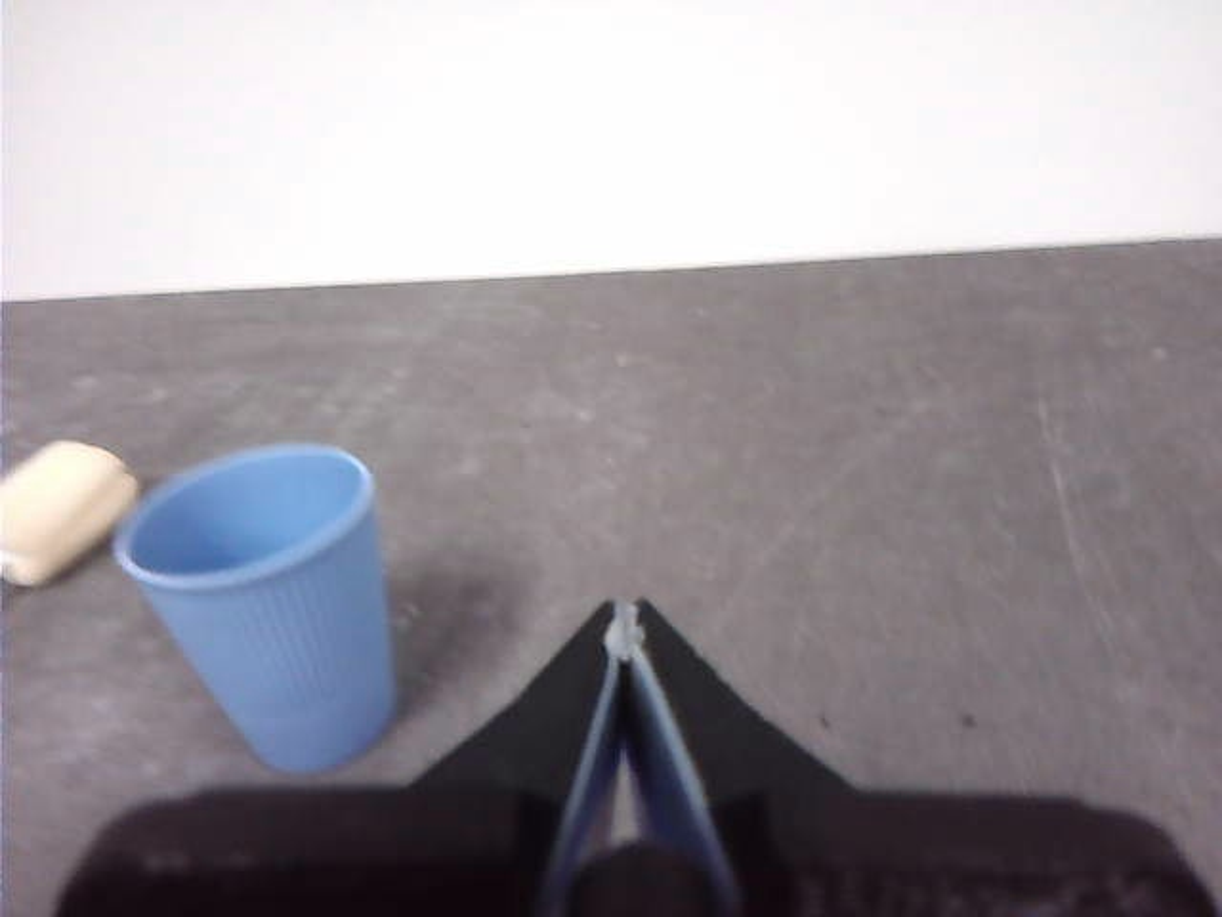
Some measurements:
* **object length the blue ribbed cup:** 120 mm
* **camera depth of the blue ribbed cup:** 341 mm
